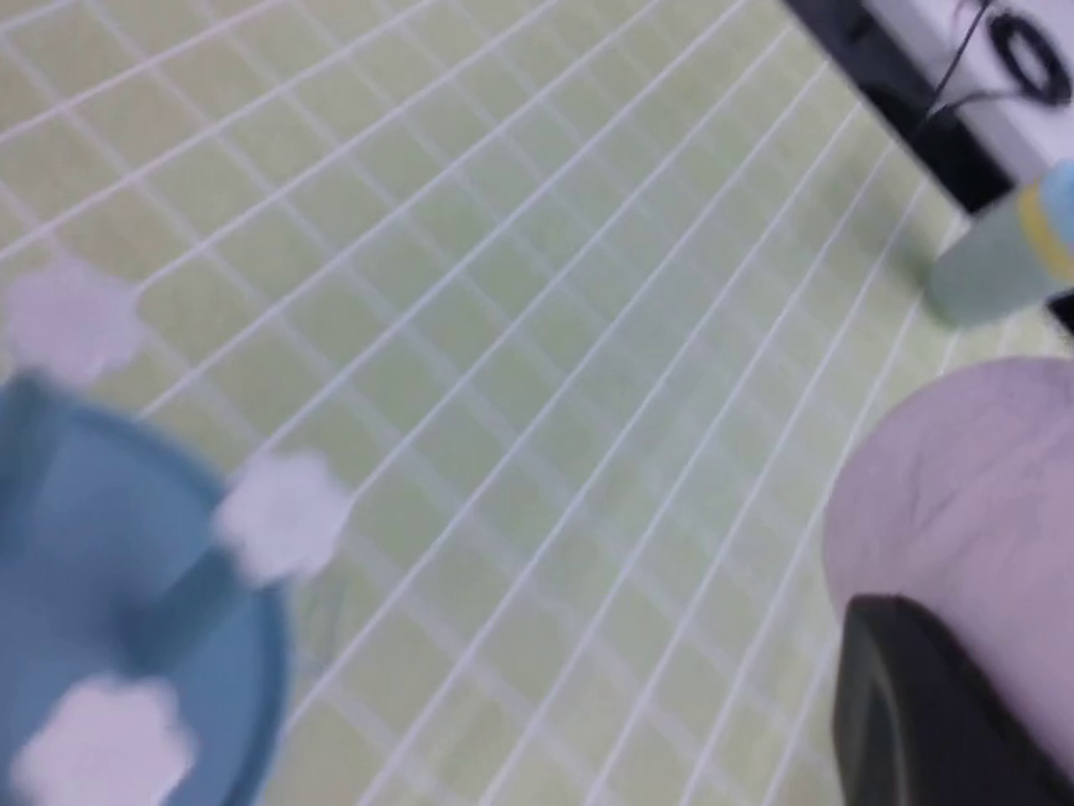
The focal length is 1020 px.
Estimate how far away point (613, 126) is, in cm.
58.3
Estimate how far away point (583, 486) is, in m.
0.45
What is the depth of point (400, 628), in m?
0.37
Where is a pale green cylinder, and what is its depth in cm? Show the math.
Pixel: (989, 261)
Endpoints: (987, 207), (1039, 302)
Apparent span = √((1039 - 987)² + (302 - 207)²) = 108 px
Physical span ≈ 6.9 cm
Depth = focal length · physical span / apparent span = 1020 · 6.9 / 108 = 65.2 cm
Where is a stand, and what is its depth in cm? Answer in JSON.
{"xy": [99, 638], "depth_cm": 31.0}
